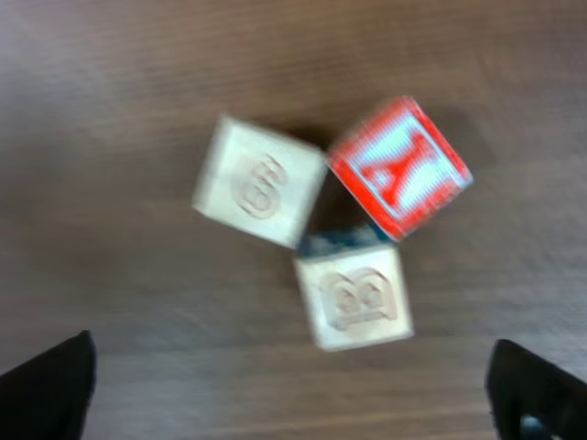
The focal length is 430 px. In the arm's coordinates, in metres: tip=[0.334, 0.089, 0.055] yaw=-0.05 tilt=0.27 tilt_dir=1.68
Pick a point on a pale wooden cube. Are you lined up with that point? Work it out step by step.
Pale wooden cube: at (349, 272)
Spot straight below the gripper: (296, 299)
Error right in the image: about 0.016 m
Error up in the image: about 0.009 m
Image right, in the arm's axes = (cos(yaw), sin(yaw)) = (cos(-0.05), sin(-0.05)) = (0.999, -0.050)
Image up, in the arm's axes = (-sin(yaw), cos(yaw)) = (0.050, 0.999)
Move = error right * image right + error up * image up = 0.016 * (0.999, -0.050) + 0.009 * (0.050, 0.999) = (0.016, 0.008) m
New position = tip + move = (0.334, 0.089) + (0.016, 0.008) = (0.350, 0.097) m
Length of the move = sqrt(0.016^2 + 0.008^2) = 0.018 m
Lined up (within 0.02 m)? 0.018 < 0.02, so yes
